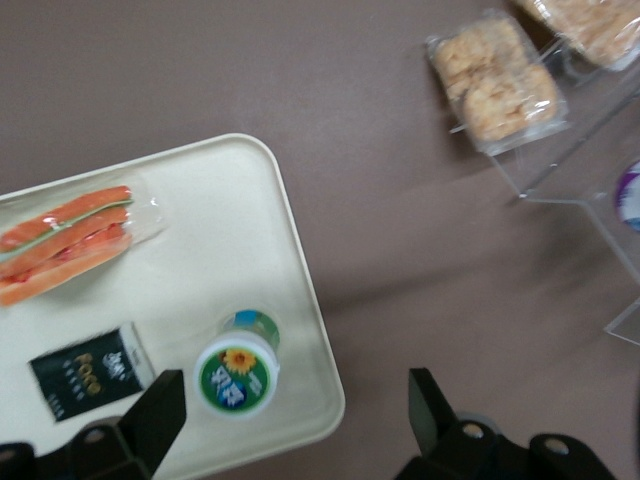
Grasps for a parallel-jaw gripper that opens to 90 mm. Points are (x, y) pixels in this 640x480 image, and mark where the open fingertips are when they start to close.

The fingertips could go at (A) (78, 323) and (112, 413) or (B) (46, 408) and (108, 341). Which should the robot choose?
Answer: A

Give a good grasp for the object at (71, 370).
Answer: [[81, 324], [117, 409]]

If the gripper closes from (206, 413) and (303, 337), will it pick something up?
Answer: Yes

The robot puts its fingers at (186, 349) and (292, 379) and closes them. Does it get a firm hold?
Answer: Yes

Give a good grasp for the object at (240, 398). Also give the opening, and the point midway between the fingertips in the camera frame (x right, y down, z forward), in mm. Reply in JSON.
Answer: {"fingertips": [[190, 345], [291, 377]], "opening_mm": 75, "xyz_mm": [-59, 85, 272]}

